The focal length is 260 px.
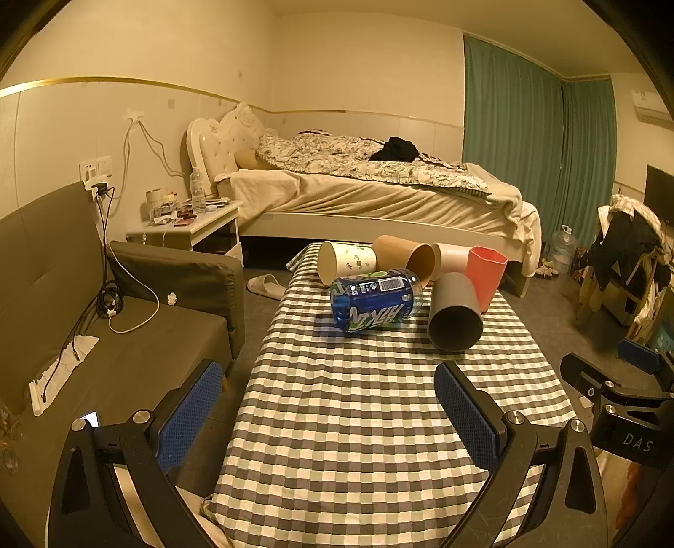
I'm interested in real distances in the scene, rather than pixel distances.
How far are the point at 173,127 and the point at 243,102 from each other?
0.897m

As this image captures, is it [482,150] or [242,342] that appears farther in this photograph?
[482,150]

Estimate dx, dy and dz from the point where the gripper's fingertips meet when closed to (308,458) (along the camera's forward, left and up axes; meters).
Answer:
(0.052, 0.015, -0.106)

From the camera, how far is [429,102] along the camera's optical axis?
6.719 ft

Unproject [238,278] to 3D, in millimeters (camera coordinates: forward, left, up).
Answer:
(688, 247, 31)

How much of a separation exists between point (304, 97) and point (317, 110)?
8.60 inches

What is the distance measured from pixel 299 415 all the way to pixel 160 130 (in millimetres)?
1391

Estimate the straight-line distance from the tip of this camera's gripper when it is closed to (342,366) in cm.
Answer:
15.9

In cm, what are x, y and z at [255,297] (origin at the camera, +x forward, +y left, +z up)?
(129.0, 36.5, -4.4)

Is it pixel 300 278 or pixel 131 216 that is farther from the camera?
pixel 131 216

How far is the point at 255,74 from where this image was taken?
1.713 m

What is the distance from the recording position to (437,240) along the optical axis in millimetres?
1271

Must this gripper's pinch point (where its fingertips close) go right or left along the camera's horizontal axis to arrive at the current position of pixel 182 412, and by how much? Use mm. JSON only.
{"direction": "left", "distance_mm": 50}

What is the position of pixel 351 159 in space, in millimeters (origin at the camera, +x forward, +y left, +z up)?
(1613, -160, 879)

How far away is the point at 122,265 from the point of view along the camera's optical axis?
2.238ft

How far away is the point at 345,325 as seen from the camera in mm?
309

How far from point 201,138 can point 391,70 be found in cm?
213.2

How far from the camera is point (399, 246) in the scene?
0.395 meters

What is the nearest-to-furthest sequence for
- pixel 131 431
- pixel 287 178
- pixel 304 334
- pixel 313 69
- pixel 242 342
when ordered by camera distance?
pixel 131 431
pixel 304 334
pixel 242 342
pixel 287 178
pixel 313 69

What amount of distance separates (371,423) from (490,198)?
4.444ft

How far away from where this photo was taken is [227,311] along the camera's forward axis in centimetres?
69.9

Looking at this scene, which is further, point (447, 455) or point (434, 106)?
point (434, 106)

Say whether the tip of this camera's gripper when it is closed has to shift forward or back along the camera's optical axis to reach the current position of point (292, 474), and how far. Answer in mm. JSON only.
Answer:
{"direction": "forward", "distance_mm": 38}

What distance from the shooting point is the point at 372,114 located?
2.211 m

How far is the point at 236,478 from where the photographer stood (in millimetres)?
159

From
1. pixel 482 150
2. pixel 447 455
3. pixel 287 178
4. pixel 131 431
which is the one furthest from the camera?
pixel 482 150

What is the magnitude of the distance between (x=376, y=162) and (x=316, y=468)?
148.5 centimetres
